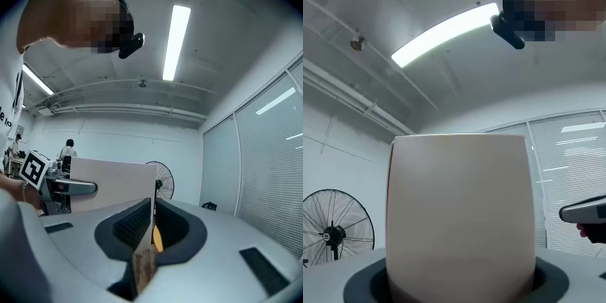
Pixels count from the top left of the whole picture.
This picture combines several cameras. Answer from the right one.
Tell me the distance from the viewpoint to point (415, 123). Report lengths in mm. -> 3039 mm
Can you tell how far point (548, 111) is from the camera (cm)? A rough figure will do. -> 171 cm
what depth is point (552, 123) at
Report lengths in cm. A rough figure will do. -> 162 cm
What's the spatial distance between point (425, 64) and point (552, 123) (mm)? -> 2553 mm
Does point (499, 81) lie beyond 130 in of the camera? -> No
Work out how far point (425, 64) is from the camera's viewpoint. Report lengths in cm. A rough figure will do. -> 250 cm
